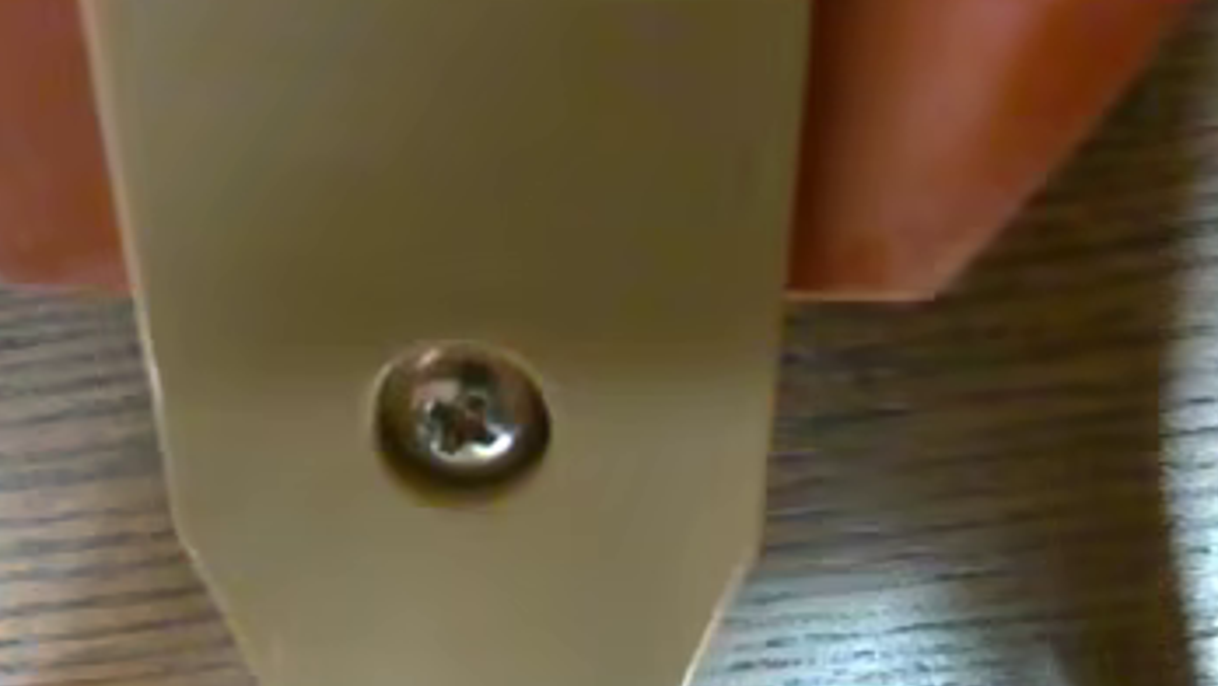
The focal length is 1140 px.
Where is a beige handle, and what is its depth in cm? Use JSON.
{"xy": [453, 145], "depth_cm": 5.6}
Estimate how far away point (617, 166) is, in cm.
5.6
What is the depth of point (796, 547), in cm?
8.6
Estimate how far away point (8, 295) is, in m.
0.08
